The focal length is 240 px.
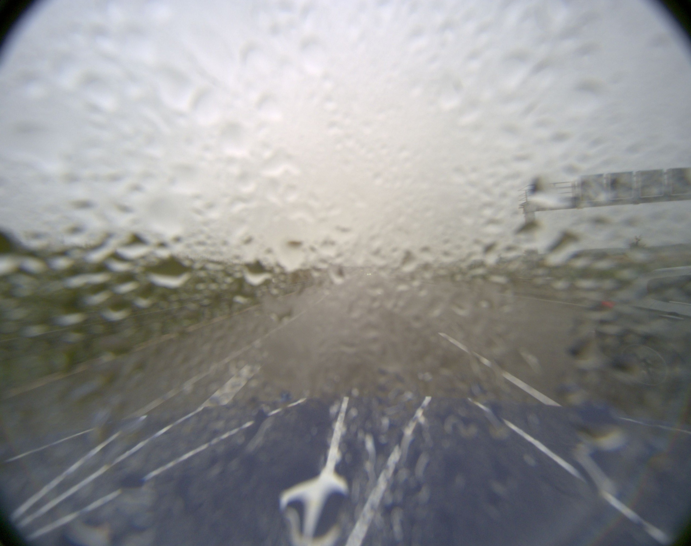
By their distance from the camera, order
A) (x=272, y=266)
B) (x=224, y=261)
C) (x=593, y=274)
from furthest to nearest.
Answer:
1. (x=272, y=266)
2. (x=224, y=261)
3. (x=593, y=274)

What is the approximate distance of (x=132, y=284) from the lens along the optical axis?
11914mm

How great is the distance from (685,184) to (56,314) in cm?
3079

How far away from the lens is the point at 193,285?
15.5m

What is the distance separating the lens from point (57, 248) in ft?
37.1

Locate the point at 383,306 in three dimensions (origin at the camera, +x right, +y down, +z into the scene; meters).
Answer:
(1.75, 1.47, 11.67)

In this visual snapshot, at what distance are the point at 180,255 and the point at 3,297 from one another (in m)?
10.4

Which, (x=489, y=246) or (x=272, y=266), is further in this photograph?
(x=272, y=266)

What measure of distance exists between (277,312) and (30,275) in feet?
28.3

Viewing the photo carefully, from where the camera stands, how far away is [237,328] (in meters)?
7.76

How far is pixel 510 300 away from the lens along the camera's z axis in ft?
17.3

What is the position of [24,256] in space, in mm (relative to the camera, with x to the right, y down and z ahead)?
(-12481, -735, 9405)

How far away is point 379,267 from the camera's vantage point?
12.6 ft

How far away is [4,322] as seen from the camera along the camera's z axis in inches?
259

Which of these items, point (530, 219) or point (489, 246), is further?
point (530, 219)

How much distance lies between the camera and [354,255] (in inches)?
140

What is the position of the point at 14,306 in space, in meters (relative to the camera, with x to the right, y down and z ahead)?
(-9.78, 0.90, 7.15)

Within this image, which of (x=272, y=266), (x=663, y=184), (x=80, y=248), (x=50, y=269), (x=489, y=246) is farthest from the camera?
(x=272, y=266)

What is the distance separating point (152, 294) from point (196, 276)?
577cm

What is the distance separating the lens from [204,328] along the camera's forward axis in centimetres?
804

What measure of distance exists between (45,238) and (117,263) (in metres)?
2.56

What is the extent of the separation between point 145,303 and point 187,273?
657 cm

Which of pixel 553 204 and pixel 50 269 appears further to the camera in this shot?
pixel 553 204
